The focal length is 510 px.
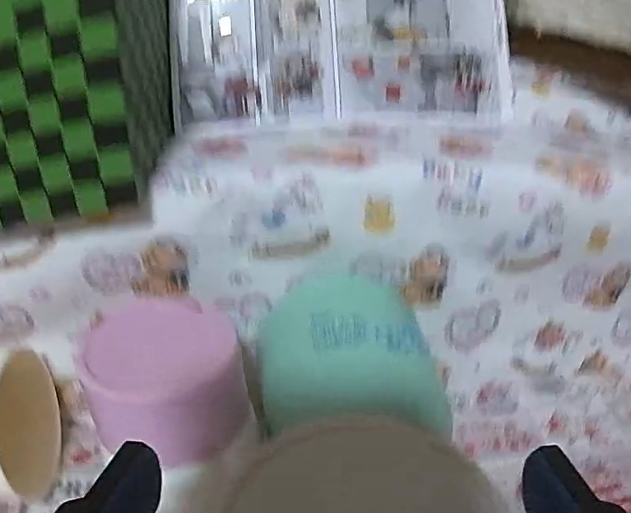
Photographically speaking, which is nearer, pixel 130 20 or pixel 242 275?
pixel 130 20

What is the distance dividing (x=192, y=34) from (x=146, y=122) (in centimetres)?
9.7

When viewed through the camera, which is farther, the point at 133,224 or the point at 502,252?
the point at 502,252

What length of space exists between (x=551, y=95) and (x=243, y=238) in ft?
0.846

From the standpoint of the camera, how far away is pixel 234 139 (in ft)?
0.889

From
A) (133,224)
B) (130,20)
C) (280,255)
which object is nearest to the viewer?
(130,20)

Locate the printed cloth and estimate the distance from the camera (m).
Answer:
(627, 272), 0.275 m

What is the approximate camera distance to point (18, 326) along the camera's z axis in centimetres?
23.3

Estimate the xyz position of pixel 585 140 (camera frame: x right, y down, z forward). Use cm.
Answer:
(18.1, -8.3, 30.3)

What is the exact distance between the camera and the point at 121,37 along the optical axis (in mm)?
173

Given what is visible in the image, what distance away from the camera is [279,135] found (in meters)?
0.277

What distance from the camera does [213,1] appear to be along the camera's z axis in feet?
0.934

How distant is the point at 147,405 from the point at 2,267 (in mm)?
126

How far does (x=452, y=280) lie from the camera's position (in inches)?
10.32

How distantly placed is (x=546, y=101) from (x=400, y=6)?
12.9 cm

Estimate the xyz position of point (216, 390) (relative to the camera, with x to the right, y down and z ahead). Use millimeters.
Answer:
(-34, 46, 168)

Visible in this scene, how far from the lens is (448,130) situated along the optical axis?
295 mm

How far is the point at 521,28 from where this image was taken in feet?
1.063
